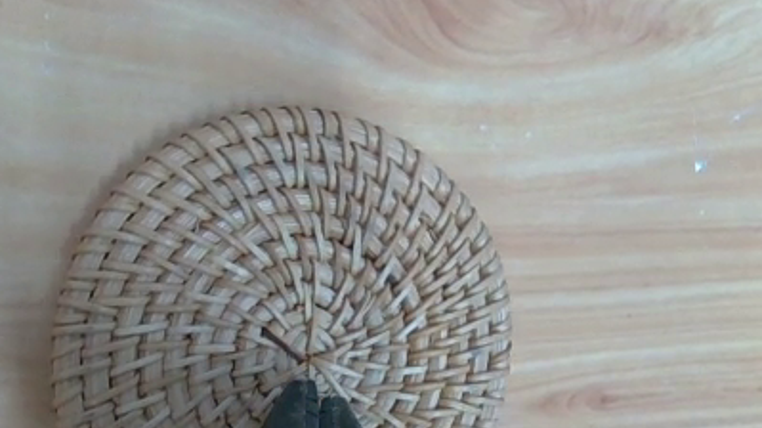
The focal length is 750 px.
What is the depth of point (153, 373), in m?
0.141
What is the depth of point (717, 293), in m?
0.196
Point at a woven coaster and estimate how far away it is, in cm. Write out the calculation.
Position in the image: (285, 243)
Opposite edges: (55, 319), (506, 304)
Size in pixels = √((506 − 55)² + (319 − 304)²) = 451 px
True size ≈ 9.5 cm
Distance from the camera = focal length × true size ÷ size in pixels = 750 × 9.5 ÷ 451 = 15.8 cm
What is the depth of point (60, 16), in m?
0.139
